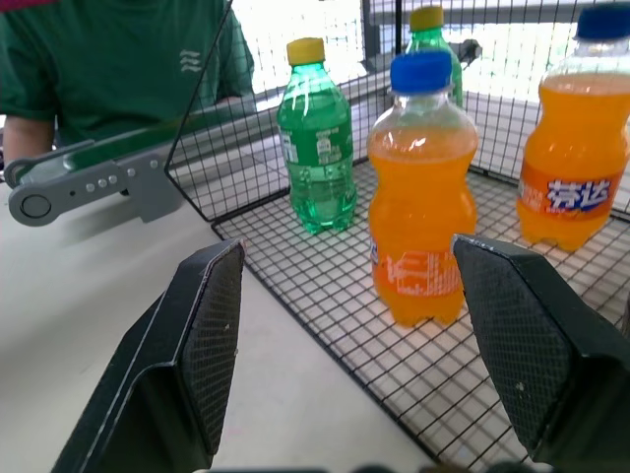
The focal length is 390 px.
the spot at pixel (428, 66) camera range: 19.0 centimeters
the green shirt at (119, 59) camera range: 80.5 centimeters
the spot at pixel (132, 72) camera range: 83.0 centimeters
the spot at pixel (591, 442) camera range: 6.1 centimeters
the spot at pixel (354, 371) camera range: 23.3 centimeters
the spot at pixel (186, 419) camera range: 6.5 centimeters
